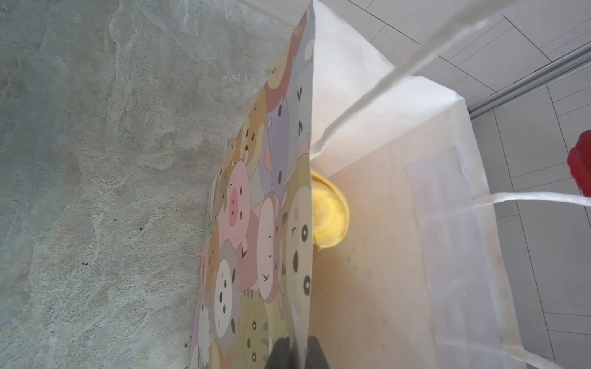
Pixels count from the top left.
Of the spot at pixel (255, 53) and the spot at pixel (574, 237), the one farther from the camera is the spot at pixel (574, 237).
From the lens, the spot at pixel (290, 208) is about 98 millimeters away.
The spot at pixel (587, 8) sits 531 millimeters from the camera.
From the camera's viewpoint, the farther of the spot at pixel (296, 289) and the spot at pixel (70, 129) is the spot at pixel (70, 129).
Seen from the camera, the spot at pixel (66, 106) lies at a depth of 290 millimeters.
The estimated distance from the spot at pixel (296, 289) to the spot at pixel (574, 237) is 829 millimeters.
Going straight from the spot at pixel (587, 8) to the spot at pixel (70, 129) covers 912 millimeters.
